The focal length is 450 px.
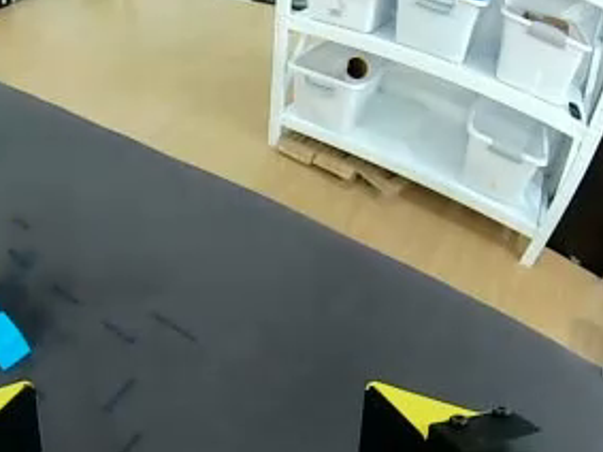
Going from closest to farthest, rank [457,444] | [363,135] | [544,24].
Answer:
[457,444] → [544,24] → [363,135]

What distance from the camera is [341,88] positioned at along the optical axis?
4.974 feet

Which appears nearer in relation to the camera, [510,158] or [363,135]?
[510,158]

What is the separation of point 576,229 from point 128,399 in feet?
5.423

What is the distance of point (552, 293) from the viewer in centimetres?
142.2

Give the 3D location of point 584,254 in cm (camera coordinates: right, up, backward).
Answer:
(111.2, -10.3, -149.7)

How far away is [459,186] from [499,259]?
29.7 cm

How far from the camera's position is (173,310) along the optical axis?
36.8 centimetres

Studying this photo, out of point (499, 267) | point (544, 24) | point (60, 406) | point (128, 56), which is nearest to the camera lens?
point (60, 406)

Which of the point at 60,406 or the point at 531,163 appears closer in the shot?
the point at 60,406

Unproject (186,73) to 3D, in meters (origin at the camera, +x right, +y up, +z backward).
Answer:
(-0.580, 0.804, -2.212)

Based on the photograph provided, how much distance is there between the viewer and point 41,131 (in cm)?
53.7

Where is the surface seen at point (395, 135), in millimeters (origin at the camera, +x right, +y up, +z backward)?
(365, 342, -1679)

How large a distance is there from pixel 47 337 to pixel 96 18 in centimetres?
315.8

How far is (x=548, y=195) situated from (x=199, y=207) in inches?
58.29

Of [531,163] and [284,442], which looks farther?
[531,163]

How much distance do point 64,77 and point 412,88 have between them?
5.806ft

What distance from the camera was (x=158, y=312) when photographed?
0.363m

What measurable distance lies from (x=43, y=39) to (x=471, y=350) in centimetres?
309.2

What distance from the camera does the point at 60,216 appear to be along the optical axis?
16.84 inches

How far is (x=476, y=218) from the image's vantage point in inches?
65.11

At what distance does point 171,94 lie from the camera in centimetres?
204.4

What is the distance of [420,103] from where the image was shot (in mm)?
1873
